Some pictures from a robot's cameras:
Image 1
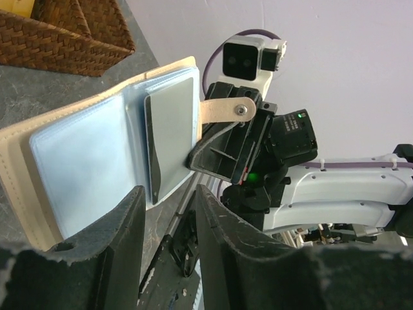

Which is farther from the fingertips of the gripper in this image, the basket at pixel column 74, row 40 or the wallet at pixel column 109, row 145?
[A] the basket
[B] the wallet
A
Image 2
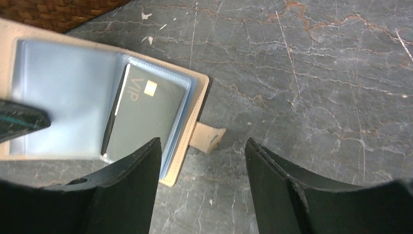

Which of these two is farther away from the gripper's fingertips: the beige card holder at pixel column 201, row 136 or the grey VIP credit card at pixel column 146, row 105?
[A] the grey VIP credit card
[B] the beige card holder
A
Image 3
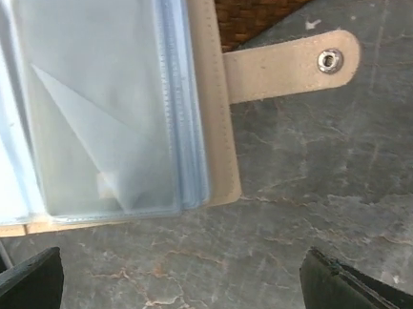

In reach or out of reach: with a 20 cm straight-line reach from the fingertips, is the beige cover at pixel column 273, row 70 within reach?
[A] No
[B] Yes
B
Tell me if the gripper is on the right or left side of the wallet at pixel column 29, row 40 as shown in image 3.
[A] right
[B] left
A
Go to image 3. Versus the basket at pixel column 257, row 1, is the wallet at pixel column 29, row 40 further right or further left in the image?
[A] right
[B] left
B
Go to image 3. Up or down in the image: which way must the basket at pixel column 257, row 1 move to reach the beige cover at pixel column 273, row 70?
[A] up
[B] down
B
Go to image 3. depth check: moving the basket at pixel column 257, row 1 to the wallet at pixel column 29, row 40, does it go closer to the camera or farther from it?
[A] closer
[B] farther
A
